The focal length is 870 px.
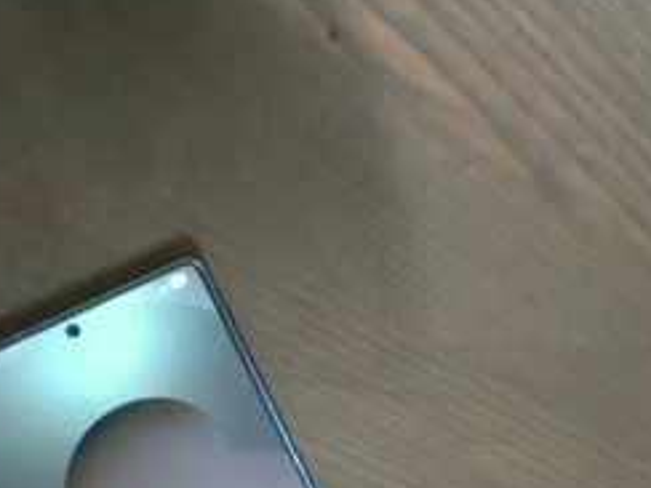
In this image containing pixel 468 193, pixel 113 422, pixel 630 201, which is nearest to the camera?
pixel 113 422

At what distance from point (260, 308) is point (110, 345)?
1.92 inches

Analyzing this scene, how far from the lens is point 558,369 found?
32.5cm

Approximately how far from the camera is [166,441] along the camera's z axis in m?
0.246

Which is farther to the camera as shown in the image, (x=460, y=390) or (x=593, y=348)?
(x=593, y=348)

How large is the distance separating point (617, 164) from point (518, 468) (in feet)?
0.441

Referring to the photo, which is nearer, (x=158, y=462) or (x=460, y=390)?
(x=158, y=462)

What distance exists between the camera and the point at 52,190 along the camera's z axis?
0.251m

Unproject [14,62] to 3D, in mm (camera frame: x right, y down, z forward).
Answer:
(-80, -47, 252)

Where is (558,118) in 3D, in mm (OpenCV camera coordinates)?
(93, -50, 340)

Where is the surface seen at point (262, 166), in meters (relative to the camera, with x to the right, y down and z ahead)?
(-0.018, -0.023, 0.280)

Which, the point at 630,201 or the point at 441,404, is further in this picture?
the point at 630,201

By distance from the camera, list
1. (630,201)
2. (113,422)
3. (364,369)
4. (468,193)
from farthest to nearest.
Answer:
1. (630,201)
2. (468,193)
3. (364,369)
4. (113,422)

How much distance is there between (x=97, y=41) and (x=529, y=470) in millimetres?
204

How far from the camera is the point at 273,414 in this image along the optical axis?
10.28 inches

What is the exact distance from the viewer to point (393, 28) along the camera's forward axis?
309mm

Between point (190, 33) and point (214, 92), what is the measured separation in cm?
1.8

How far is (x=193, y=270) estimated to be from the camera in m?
0.255

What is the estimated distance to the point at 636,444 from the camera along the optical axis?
1.115 feet

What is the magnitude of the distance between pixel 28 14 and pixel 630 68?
0.235 meters

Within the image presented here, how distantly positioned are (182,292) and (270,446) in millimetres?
52

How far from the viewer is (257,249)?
27.6cm

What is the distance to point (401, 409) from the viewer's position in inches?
11.46
